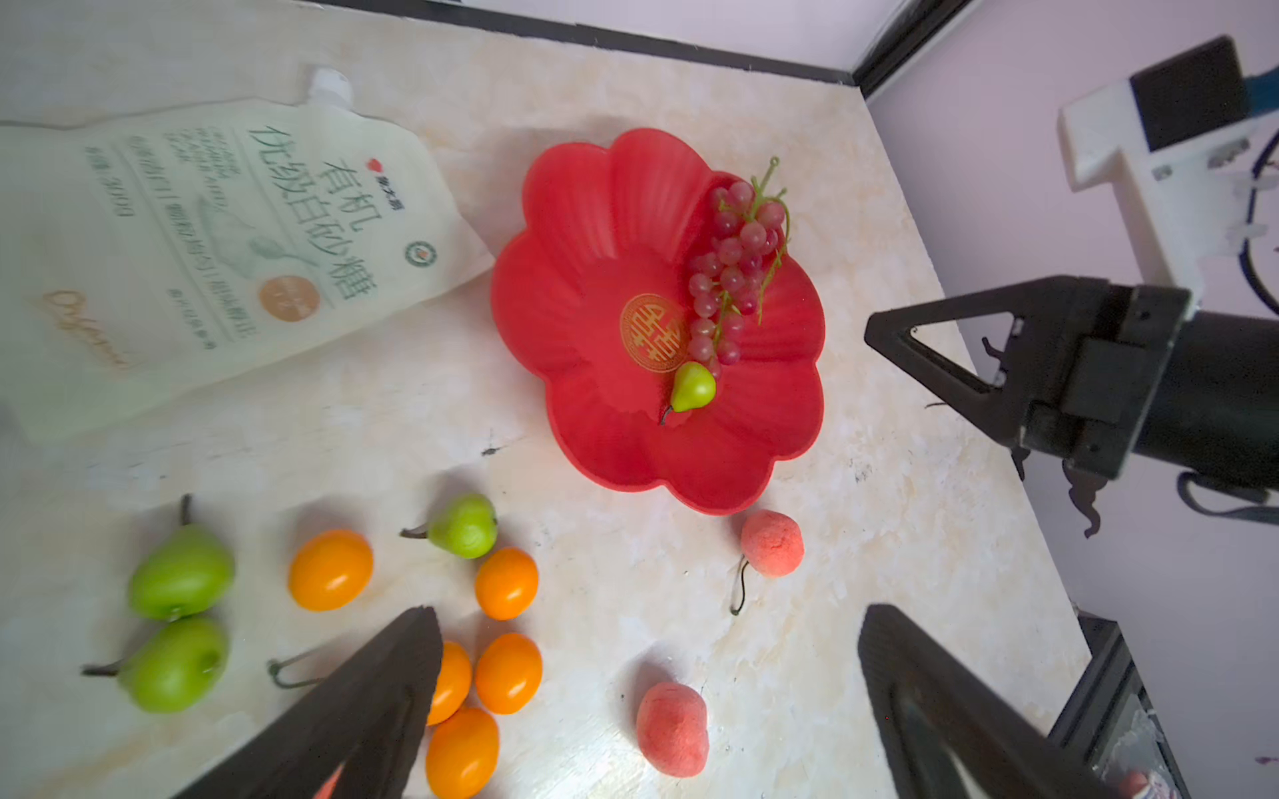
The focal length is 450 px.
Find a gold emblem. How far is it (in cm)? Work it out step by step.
Pixel: (655, 331)
Opposite edges: (654, 294), (654, 371)
Span in pixels = 371 - 294 = 77 px
Real span ≈ 5.7 cm
Distance from the camera = focal length × real span / span in pixels = 450 × 5.7 / 77 = 33.3 cm
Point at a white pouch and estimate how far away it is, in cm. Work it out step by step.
Pixel: (220, 234)
Opposite edges: (207, 104), (253, 367)
Span in pixels = √((253 - 207)² + (367 - 104)²) = 267 px
Real span ≈ 13.7 cm
Distance from the camera = focal length × real span / span in pixels = 450 × 13.7 / 267 = 23.1 cm
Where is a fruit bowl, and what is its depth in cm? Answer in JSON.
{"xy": [593, 303], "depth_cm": 32.3}
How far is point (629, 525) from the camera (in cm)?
29.7
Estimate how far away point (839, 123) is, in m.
0.542
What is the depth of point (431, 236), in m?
0.275
